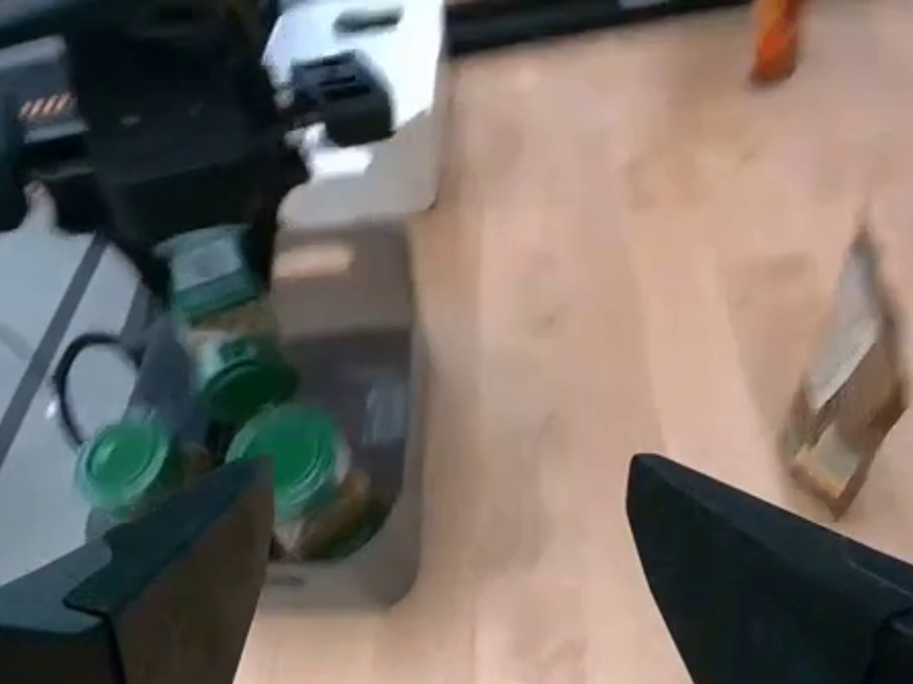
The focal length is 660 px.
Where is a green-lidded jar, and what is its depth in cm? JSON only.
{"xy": [291, 437], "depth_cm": 25.4}
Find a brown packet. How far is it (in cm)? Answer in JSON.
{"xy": [848, 401], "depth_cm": 24.7}
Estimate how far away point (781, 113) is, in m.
0.454
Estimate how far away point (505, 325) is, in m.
0.403
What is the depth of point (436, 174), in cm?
47.1
